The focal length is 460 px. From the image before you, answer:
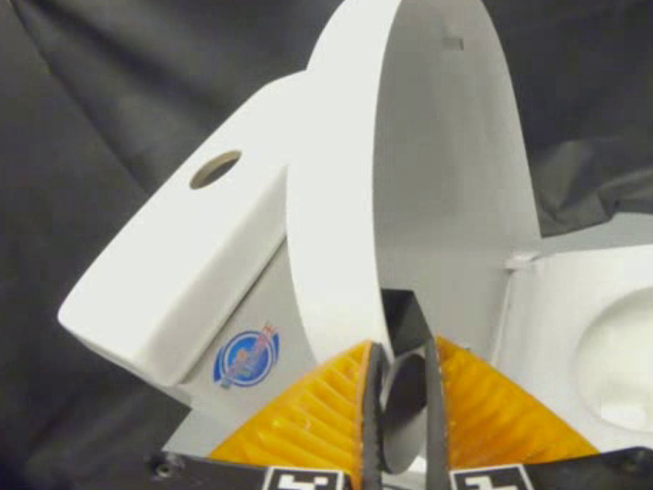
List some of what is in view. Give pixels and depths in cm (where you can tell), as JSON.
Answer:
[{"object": "blue round sticker", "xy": [247, 357], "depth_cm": 27.6}, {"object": "white tank", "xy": [188, 268]}, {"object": "white toilet lid", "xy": [416, 168]}]

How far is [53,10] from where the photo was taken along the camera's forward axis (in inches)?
34.08

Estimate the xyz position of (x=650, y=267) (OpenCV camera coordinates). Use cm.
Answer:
(36.7, 4.8, 43.9)

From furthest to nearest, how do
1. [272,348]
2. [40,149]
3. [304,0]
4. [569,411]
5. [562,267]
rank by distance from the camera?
[40,149] → [304,0] → [562,267] → [569,411] → [272,348]

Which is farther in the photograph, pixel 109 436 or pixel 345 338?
pixel 109 436

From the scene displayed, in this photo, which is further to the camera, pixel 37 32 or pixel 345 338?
pixel 37 32

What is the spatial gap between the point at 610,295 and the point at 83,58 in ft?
4.011

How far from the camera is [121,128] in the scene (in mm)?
1102

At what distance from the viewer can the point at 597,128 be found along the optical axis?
909mm

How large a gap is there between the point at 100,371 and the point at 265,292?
120.7 centimetres

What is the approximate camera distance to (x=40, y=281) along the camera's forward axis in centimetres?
108.6

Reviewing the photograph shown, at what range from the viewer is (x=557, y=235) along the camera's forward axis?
3.943 ft

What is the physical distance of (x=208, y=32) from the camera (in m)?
0.883

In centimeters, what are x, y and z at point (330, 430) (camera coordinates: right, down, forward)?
(-0.1, 5.1, 10.1)

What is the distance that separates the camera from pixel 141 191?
1.232 m

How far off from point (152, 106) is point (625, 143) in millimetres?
1177

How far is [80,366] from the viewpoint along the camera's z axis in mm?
1182

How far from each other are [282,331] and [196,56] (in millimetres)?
873
